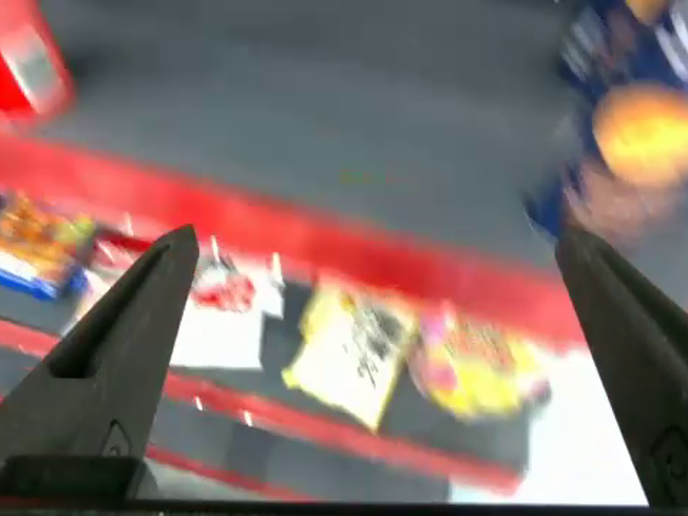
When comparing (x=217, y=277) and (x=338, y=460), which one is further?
(x=338, y=460)

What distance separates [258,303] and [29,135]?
0.412 meters

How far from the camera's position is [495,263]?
0.261 metres

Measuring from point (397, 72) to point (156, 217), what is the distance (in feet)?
0.679

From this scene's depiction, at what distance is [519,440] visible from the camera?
647 millimetres

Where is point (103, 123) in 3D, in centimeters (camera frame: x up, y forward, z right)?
(8.3, 29.1, -14.9)

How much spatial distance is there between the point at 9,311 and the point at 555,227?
0.716 meters

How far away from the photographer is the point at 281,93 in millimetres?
328

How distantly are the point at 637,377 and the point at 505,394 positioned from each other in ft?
1.798

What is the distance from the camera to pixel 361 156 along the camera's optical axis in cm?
29.9

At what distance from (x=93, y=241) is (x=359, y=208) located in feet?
1.904

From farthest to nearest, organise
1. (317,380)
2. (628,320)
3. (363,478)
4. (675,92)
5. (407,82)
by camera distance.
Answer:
(363,478), (317,380), (407,82), (675,92), (628,320)

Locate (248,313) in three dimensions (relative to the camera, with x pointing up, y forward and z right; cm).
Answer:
(-7.7, 65.5, -13.1)

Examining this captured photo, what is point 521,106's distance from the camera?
35.1 centimetres

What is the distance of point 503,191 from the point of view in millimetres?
296

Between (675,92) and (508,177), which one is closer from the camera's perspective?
(675,92)

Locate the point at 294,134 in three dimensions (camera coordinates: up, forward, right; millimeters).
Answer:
(80, 305, -32)

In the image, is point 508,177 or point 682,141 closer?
point 682,141

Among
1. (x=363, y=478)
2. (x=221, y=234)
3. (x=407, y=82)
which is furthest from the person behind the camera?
(x=363, y=478)

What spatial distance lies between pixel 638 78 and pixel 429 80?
7.32 inches

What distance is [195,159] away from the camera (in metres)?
0.282

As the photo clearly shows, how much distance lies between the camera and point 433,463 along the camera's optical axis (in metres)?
0.639

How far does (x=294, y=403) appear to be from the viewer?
636 millimetres
